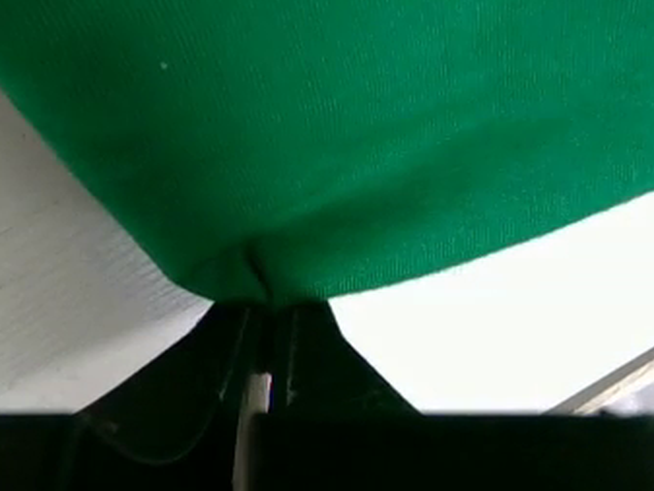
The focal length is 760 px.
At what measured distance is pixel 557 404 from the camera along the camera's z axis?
372 mm

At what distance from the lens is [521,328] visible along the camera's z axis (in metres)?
0.256

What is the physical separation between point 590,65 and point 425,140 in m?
0.033

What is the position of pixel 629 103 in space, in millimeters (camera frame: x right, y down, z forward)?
(57, -27, 143)

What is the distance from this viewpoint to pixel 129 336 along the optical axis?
0.489ft

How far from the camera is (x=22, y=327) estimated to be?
0.131 m

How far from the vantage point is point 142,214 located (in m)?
0.114

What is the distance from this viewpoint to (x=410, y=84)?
117 millimetres

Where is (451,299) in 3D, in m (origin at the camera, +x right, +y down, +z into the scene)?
(0.033, 0.014, 0.208)

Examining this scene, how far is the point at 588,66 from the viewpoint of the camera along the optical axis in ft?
0.435

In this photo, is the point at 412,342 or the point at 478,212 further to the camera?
the point at 412,342

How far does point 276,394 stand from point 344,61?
0.049 meters

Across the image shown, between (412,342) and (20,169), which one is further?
(412,342)

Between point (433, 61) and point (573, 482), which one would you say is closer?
point (573, 482)

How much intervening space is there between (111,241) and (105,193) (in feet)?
0.055

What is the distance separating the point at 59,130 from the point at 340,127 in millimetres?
42

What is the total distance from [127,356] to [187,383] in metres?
0.069

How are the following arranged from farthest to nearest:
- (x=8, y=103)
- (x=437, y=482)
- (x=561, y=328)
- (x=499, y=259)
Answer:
(x=561, y=328)
(x=499, y=259)
(x=8, y=103)
(x=437, y=482)

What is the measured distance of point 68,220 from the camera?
115mm

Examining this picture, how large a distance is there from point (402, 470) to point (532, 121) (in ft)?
0.367

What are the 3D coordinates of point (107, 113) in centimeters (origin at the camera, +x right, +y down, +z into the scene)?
(-2.9, -1.7, 9.8)

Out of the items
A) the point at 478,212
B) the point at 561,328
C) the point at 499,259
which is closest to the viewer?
the point at 478,212

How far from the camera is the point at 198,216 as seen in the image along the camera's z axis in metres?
0.119
